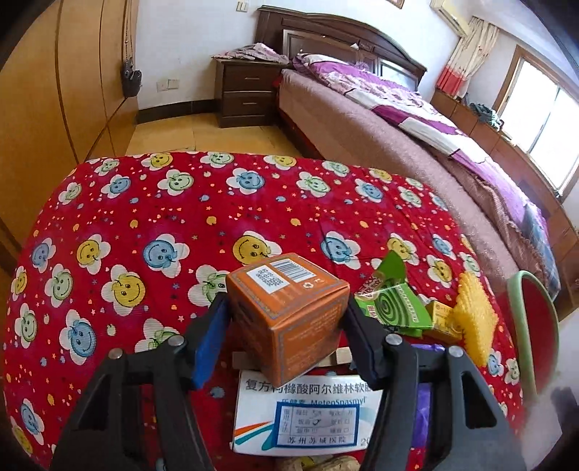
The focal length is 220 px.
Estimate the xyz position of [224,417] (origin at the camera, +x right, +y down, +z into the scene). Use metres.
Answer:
(-0.036, 0.103, 0.095)

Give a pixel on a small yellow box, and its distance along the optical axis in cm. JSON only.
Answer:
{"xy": [443, 319], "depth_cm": 14.2}

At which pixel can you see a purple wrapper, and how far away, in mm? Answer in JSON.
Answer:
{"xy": [425, 398], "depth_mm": 88}

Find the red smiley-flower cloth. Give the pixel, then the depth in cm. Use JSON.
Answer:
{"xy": [144, 217], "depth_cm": 16.9}

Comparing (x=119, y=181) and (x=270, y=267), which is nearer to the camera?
(x=270, y=267)

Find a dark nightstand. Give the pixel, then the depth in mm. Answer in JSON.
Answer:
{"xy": [245, 94], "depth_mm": 1268}

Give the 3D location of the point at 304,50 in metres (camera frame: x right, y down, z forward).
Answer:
(0.138, -1.467, 1.262)

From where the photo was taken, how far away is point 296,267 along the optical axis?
0.356 ft

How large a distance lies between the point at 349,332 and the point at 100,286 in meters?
0.173

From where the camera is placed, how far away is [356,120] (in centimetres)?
83.0

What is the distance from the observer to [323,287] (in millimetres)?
96

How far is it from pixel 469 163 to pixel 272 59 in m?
1.353

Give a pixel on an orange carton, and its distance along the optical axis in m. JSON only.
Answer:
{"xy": [287, 315], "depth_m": 0.082}

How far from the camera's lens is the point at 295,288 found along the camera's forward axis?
9.5cm

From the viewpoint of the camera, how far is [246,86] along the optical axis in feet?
4.003

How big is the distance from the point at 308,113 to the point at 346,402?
50.61 inches

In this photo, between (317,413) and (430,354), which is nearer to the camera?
(430,354)

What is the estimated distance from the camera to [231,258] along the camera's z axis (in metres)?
0.163

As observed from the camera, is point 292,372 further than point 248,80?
No

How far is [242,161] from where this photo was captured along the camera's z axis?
24.0 cm

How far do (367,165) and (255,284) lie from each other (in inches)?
34.07

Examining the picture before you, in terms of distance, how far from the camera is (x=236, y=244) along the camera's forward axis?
17.1cm

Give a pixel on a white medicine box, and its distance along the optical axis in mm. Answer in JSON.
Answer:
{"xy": [304, 416], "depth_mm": 89}
